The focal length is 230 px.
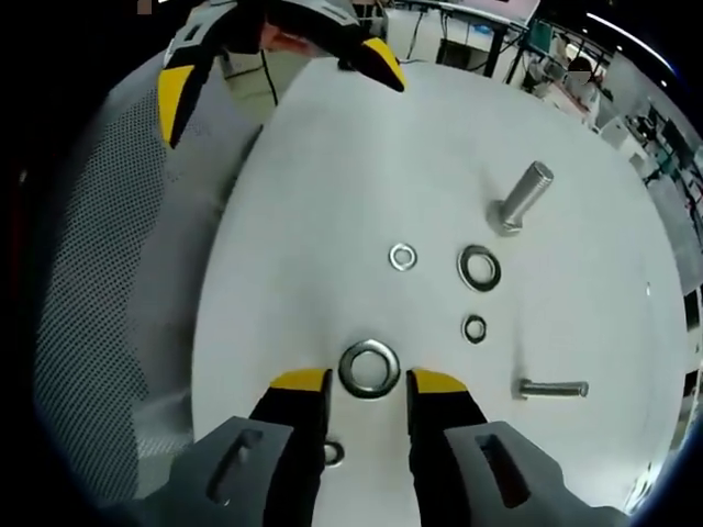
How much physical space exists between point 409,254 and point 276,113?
0.24 m

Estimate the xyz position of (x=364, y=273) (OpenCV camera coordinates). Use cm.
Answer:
(0.3, 0.3, 14.9)

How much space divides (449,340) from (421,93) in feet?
1.03

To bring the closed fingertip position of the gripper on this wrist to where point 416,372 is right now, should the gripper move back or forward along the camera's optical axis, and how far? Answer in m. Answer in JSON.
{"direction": "back", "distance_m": 0.029}

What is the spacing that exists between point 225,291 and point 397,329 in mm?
118

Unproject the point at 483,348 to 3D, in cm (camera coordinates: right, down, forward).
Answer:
(8.0, 5.1, 12.9)

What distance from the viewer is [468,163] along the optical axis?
19.2cm

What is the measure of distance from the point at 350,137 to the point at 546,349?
0.25 meters

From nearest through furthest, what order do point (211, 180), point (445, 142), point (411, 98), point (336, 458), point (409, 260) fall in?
point (336, 458)
point (409, 260)
point (211, 180)
point (445, 142)
point (411, 98)

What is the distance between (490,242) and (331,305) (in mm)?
127

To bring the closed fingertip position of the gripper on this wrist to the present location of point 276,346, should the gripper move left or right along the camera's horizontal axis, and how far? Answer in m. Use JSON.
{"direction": "left", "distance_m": 0.054}

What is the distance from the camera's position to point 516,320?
135 millimetres

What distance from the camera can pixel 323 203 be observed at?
0.558 feet

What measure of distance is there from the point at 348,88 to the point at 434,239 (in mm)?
257

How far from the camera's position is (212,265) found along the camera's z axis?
5.95 inches

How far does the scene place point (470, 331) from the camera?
0.13 meters

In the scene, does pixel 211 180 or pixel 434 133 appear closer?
pixel 211 180

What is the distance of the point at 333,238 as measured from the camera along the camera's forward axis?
0.16m

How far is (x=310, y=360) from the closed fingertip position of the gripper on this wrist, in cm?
3.4

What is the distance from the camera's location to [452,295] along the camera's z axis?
0.468ft

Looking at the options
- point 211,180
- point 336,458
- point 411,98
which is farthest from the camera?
point 411,98

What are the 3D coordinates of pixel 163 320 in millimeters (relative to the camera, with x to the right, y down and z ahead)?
(-161, 42, 139)

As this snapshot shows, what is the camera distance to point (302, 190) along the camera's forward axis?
0.576 ft

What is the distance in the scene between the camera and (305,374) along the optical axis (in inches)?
3.61

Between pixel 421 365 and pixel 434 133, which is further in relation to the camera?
pixel 434 133

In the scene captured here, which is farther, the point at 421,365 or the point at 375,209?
the point at 375,209

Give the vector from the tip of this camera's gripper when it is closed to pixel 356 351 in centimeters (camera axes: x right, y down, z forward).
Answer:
(-0.5, -1.4, 0.4)
